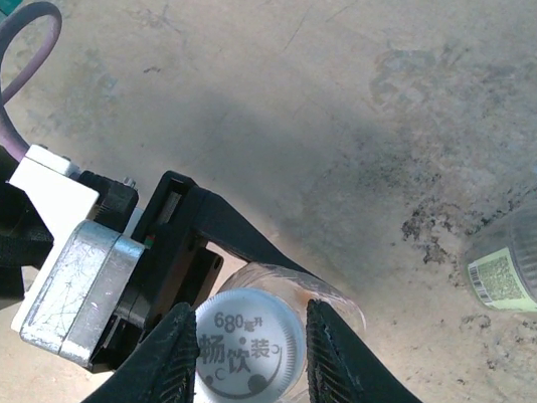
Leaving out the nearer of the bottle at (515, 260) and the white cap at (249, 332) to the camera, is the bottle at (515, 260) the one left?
Yes
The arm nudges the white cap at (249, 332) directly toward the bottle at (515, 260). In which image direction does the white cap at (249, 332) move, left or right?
Right
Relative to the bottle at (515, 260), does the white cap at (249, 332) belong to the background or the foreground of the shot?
The foreground
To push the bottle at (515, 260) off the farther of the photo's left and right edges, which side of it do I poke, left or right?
Right
